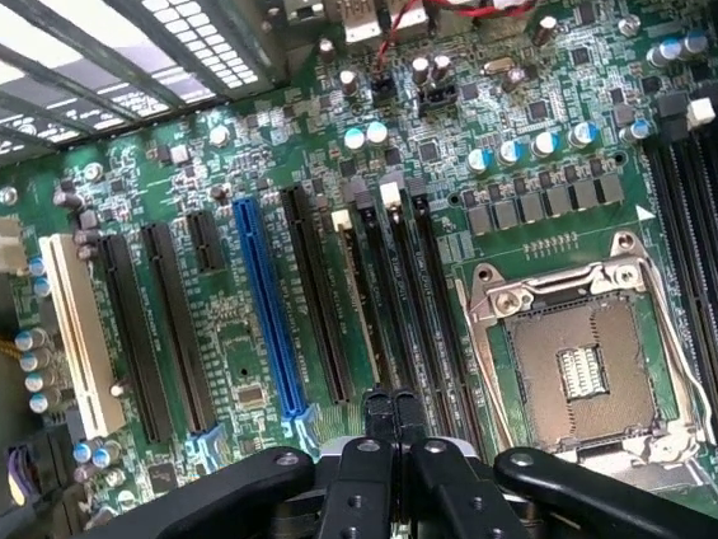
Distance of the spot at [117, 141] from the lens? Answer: Approximately 8.4 inches.
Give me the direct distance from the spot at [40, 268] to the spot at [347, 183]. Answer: Approximately 5.3 inches.
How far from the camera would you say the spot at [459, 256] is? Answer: Approximately 8.0 inches.
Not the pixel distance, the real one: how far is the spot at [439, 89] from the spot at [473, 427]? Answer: Approximately 5.3 inches.
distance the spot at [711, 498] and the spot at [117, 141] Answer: Approximately 11.2 inches.
